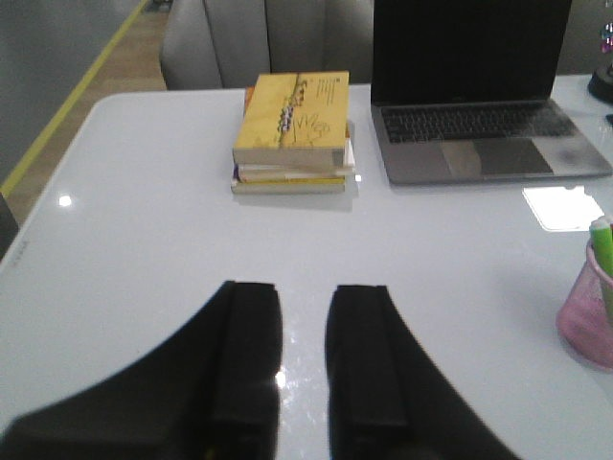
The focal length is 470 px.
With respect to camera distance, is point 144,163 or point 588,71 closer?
point 144,163

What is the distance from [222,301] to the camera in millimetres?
105

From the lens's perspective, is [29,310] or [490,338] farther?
[29,310]

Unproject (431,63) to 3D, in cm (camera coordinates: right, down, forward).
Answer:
(19.8, -23.1, 75.5)

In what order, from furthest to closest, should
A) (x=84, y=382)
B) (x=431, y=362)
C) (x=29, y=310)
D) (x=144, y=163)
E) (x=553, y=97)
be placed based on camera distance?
(x=553, y=97)
(x=144, y=163)
(x=29, y=310)
(x=84, y=382)
(x=431, y=362)

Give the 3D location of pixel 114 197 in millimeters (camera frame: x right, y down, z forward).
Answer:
(-259, -14, 635)

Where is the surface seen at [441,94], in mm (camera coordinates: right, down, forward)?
(222, -190, 783)

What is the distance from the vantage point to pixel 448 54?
29.41 inches

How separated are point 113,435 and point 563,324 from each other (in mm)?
484

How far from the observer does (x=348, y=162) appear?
62.2cm

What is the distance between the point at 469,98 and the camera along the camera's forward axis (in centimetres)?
78.9

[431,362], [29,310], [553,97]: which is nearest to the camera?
[431,362]

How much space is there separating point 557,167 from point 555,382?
332 mm

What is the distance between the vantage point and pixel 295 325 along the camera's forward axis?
473mm

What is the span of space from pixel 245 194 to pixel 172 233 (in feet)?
0.36

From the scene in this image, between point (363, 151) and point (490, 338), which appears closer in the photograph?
point (490, 338)

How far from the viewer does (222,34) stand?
104.3cm

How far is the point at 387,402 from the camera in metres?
0.08

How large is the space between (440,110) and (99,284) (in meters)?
0.56

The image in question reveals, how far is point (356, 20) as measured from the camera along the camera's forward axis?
1.00 meters

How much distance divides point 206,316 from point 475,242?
19.94 inches

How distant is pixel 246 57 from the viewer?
3.553 ft
